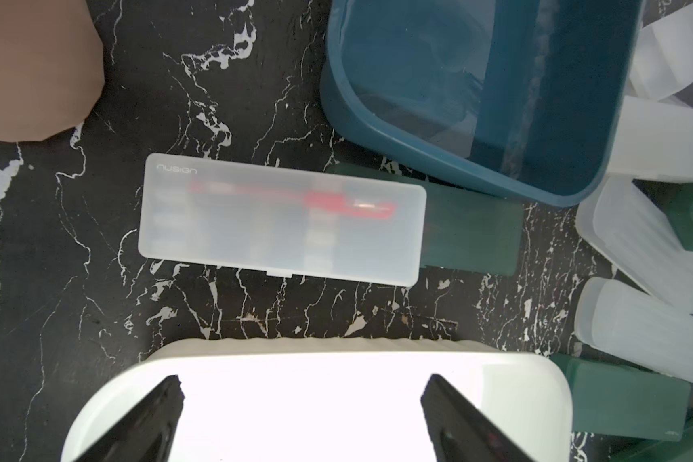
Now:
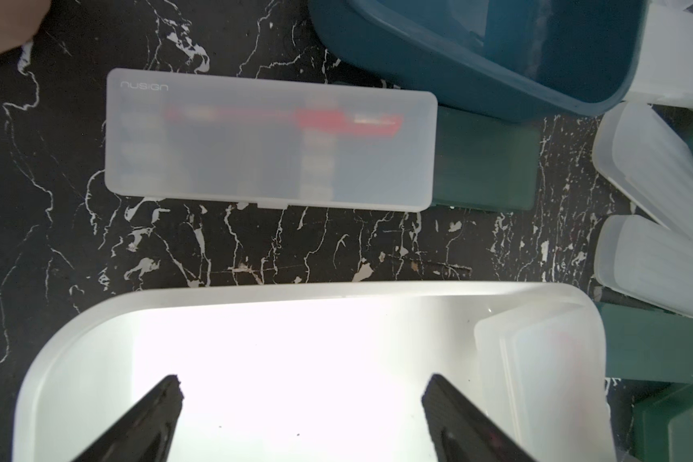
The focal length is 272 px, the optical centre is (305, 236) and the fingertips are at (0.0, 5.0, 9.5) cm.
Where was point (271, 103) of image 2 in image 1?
[283, 186]
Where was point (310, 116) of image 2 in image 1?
[316, 199]
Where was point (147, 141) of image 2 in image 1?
[176, 214]
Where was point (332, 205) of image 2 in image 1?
[331, 277]
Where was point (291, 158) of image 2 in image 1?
[297, 234]
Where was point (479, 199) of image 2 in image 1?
[465, 266]
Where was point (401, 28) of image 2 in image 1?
[396, 139]
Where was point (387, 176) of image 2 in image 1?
[379, 254]
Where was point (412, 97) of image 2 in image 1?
[404, 188]
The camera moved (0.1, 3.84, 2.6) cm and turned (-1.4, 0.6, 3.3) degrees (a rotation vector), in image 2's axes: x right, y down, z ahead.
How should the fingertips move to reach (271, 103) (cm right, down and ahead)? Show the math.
Match in image 1: (283, 186)
Lens distortion: small
Without the rotation = (283, 186) rotated by (1.4, -0.6, -3.3) degrees = (277, 180)
Shift in y = 180 − 103 = 77 px
Pixels from centre = 180 − 236 = -56 px
Depth = (focal length × move down − pixels from centre × move ahead) / shift = (272 × 3.84 − (-56) × 2.6) / 77 = (1044.48 − (-145.6)) / 77 = 1190.08 / 77 = 15.5 cm
Right of the camera ≈ -1.9 cm
Down from the camera ≈ -7.1 cm
From the fingertips = (right, down, depth) − fingertips = (-1.9, -7.1, 15.5) − (0.0, 5.0, 9.5) = (-1.9, -12.1, 6.0) cm
Between the fingers? no
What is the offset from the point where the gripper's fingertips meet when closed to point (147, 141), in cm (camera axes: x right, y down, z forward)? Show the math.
Match in image 1: (176, 214)
Lens distortion: small
Without the rotation = (176, 214) rotated by (1.4, -0.6, -3.3) degrees = (171, 215)
Shift in y = 215 − 141 = 74 px
Pixels from centre = 215 − 236 = -21 px
Depth = (focal length × move down − pixels from centre × move ahead) / shift = (272 × 3.84 − (-21) × 2.6) / 74 = (1044.48 − (-54.6)) / 74 = 1099.08 / 74 = 14.9 cm
Right of the camera ≈ -8.7 cm
Down from the camera ≈ -4.9 cm
From the fingertips = (right, down, depth) − fingertips = (-8.7, -4.9, 14.9) − (0.0, 5.0, 9.5) = (-8.7, -9.9, 5.4) cm
Between the fingers? no
